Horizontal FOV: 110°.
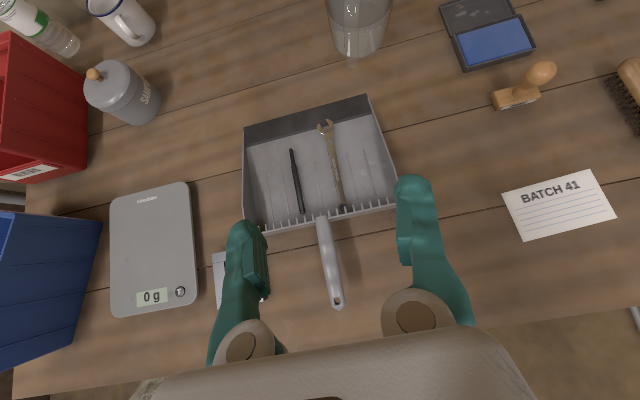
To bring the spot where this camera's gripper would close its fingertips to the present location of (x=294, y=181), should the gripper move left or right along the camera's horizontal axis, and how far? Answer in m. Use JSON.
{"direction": "left", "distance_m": 0.047}

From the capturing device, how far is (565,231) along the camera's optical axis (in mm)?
328

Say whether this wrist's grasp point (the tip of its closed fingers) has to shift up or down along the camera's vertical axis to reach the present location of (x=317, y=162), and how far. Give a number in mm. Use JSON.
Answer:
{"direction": "up", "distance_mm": 74}

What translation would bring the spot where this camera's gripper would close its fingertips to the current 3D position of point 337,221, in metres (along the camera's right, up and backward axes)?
(0.027, -0.029, -0.259)

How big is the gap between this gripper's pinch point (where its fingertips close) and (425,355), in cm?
8.8

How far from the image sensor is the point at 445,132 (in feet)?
1.24

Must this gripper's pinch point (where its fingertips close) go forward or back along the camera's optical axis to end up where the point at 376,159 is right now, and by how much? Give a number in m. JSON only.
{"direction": "forward", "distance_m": 0.263}

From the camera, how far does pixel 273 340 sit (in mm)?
68

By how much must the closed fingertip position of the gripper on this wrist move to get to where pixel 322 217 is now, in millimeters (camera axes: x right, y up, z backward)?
(1, -19, -211)

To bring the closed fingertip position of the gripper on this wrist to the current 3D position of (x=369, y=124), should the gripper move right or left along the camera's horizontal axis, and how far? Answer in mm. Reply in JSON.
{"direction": "right", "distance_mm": 84}

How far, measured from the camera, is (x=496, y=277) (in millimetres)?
331

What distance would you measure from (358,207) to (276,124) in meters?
0.22

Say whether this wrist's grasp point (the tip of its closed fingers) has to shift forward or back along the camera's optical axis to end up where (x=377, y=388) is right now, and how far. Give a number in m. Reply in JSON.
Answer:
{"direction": "back", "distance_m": 0.086}

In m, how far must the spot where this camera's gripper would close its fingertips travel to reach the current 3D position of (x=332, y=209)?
0.26

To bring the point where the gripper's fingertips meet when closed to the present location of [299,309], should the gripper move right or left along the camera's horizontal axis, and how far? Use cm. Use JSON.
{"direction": "left", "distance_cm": 3.6}

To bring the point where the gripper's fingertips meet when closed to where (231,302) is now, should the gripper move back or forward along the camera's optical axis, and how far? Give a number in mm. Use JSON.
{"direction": "back", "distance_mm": 39}

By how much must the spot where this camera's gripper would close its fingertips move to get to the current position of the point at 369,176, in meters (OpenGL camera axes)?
(0.081, 0.047, -0.259)

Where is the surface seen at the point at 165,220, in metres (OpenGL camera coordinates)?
(-0.282, -0.037, -0.412)

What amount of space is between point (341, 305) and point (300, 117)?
326 millimetres

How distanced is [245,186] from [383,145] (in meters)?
0.24
